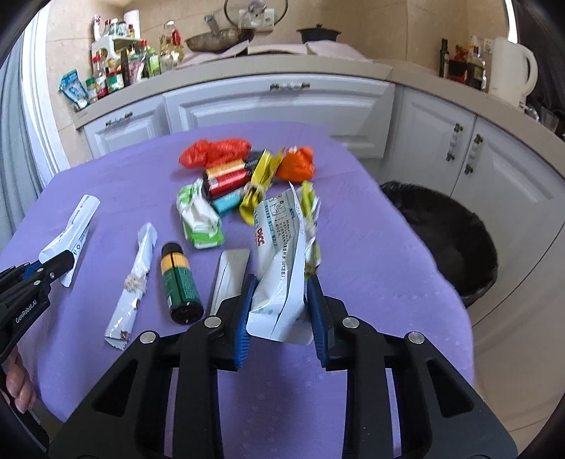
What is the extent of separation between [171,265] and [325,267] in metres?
0.12

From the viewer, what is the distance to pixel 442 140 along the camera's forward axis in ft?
1.59

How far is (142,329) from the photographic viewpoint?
0.404 feet

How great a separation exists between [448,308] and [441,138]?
603 millimetres

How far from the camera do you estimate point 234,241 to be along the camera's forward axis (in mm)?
188

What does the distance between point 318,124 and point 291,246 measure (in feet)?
2.19

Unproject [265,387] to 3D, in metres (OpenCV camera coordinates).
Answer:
(-0.010, 0.092, 0.101)

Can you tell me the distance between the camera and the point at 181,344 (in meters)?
0.07

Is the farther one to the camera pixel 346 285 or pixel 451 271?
pixel 451 271

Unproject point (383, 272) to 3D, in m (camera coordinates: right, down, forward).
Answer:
(0.078, 0.035, 0.156)

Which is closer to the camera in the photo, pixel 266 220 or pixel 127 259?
pixel 266 220

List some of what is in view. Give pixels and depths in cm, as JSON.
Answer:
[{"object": "green bottle", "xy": [178, 278], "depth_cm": 13.4}, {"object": "twisted white wrapper", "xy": [136, 275], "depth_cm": 14.3}, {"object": "red bag", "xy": [211, 153], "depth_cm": 26.6}, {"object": "blurred yellow-green wrapper", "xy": [313, 215], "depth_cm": 18.6}, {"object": "black-lined bin", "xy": [459, 226], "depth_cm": 34.4}, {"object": "orange bag", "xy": [296, 164], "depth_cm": 23.0}]

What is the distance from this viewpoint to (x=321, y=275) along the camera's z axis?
0.523 ft

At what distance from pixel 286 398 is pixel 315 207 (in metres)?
0.15

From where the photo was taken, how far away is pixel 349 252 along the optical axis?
0.17 metres

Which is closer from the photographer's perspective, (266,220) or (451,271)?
(266,220)

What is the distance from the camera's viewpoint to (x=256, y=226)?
0.481 feet

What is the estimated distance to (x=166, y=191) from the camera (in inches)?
10.17
